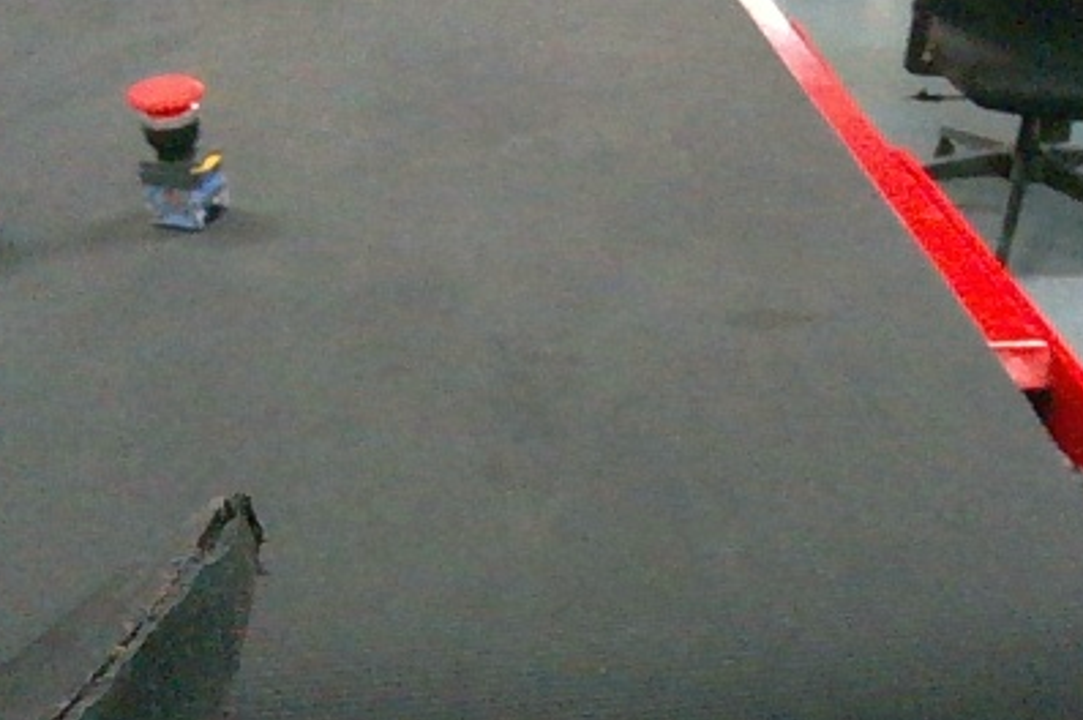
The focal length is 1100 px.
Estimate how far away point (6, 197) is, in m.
0.640
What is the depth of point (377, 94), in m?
0.800
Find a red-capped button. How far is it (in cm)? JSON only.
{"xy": [170, 94], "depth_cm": 57.8}
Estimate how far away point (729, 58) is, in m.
0.872
